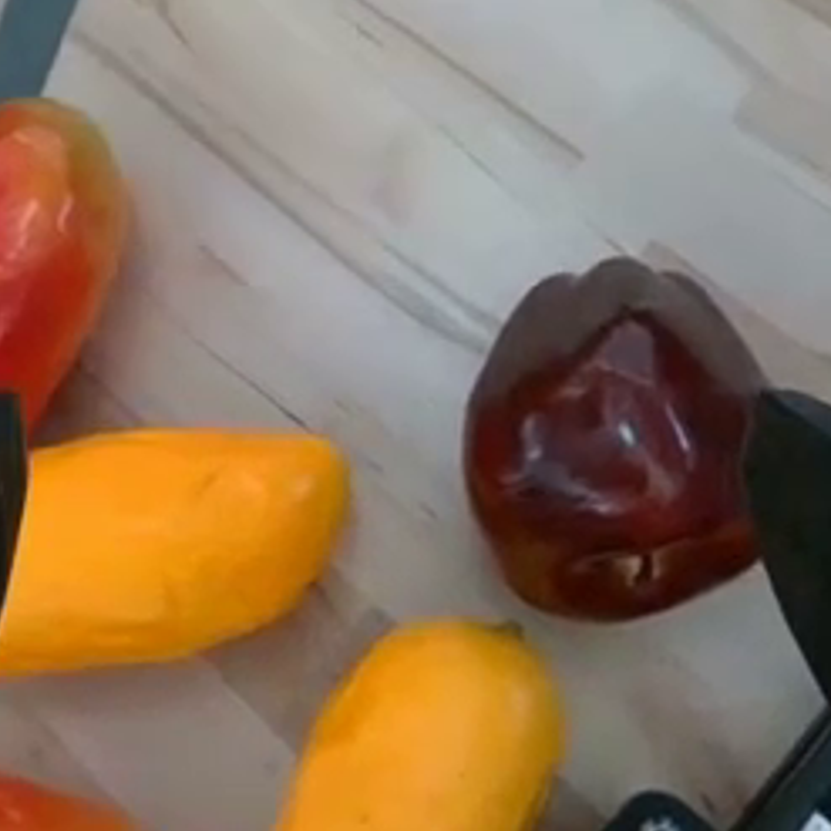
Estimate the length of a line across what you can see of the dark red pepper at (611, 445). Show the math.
Physical size ≈ 8.5 cm
Endpoints: (605, 621), (619, 261)
Size in pixels = √((619 - 605)² + (621 - 261)²) = 360 px
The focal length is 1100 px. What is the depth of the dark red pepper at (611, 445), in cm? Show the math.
Distance from the camera = focal length · physical size / size in pixels = 1100 · 8.5 / 360 = 26.0 cm
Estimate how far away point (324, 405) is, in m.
0.322
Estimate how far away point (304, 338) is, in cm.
32.9
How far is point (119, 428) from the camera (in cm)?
33.0
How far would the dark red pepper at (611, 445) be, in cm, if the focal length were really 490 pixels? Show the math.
Distance from the camera = focal length · physical size / size in pixels = 490 · 8.5 / 360 = 11.6 cm
